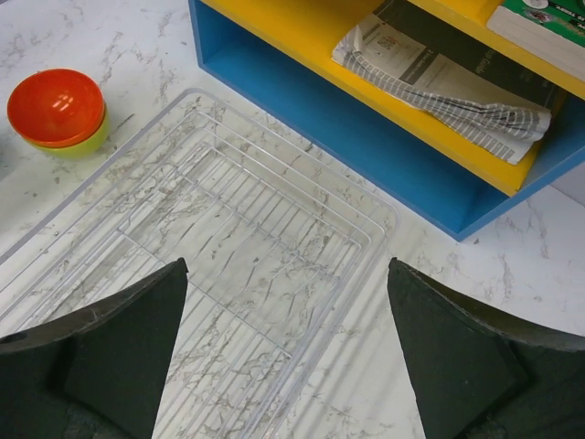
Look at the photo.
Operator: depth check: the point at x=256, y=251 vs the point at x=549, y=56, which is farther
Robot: point at x=256, y=251
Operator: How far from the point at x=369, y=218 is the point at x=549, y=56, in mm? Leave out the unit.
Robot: 288
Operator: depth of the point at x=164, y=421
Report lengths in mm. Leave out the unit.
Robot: 395
